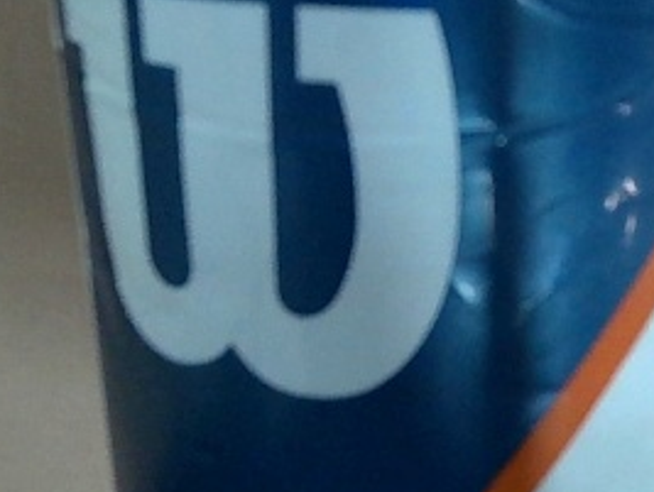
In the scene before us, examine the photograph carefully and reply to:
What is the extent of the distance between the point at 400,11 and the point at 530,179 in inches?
0.68

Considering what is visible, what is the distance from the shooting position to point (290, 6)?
7.4 centimetres

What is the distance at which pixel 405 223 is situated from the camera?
7.7 cm

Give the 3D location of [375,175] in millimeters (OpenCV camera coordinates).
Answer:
(4, -6, 76)

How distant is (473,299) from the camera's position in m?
0.079

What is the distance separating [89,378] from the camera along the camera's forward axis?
204 millimetres

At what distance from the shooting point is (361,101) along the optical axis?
0.075 meters

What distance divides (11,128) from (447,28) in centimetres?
13.9

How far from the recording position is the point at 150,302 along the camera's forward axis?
0.296 feet

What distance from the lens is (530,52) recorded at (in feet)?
0.239

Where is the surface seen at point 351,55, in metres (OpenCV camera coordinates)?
(0.002, -0.015, 0.074)

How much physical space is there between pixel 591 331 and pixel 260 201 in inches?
1.22

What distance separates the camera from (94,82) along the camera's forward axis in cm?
8.8

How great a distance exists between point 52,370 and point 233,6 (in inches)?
5.61

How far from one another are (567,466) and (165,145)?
0.045 m

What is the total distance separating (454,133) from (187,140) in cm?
2.2

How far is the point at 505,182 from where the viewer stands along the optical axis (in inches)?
3.00

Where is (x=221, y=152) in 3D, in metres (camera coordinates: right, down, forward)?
(-0.008, -0.008, 0.080)
